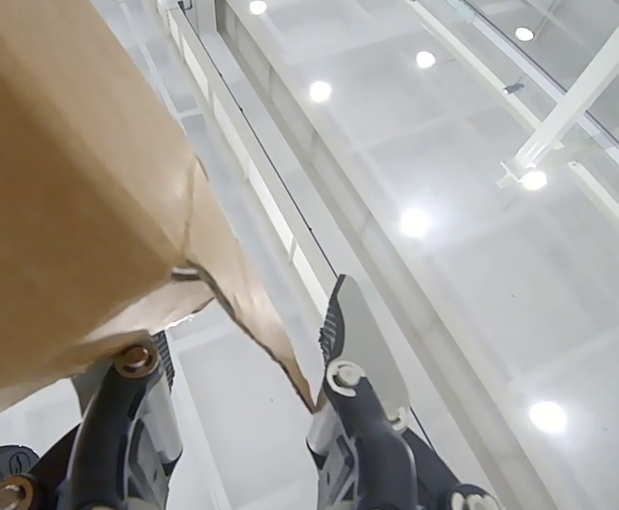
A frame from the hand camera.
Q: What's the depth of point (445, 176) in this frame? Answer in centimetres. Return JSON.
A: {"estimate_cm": 446.6}
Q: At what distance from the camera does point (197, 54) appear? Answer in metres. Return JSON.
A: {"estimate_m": 5.384}
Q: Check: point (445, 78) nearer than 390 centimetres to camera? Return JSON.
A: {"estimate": false}
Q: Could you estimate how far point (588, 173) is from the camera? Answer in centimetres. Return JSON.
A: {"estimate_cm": 407.5}
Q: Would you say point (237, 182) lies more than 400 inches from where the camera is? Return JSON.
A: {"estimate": false}
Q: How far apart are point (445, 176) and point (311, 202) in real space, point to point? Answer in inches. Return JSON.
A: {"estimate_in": 57.5}
